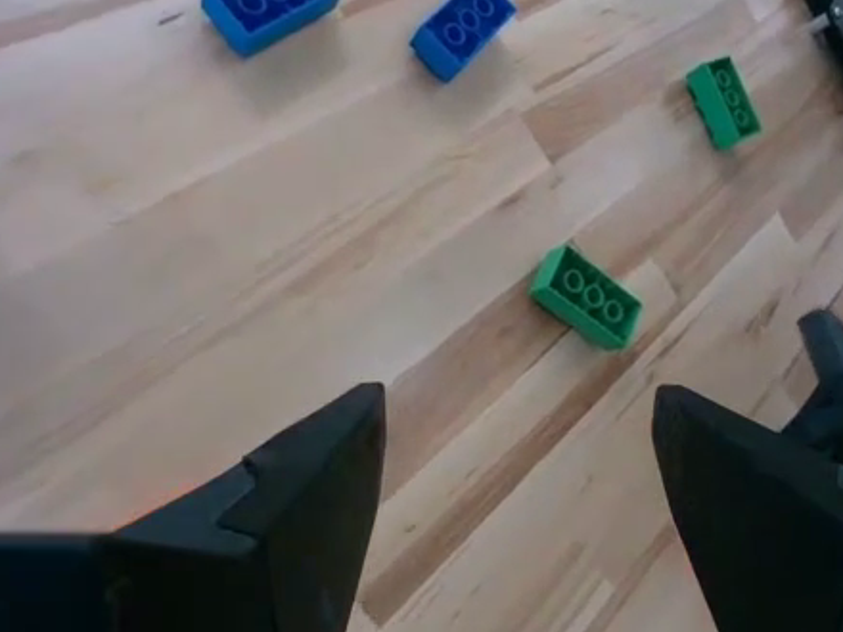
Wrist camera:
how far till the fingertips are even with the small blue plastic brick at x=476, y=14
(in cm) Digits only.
30.9
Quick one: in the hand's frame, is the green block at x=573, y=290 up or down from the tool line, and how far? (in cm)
down 5.9
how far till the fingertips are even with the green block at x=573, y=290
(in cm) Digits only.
25.1
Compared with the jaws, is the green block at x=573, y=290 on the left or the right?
right
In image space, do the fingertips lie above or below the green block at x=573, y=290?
below
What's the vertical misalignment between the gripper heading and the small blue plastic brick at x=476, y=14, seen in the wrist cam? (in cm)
up 9.4
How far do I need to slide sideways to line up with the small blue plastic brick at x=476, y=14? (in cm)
left 1.0
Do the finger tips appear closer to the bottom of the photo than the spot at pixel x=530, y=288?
yes
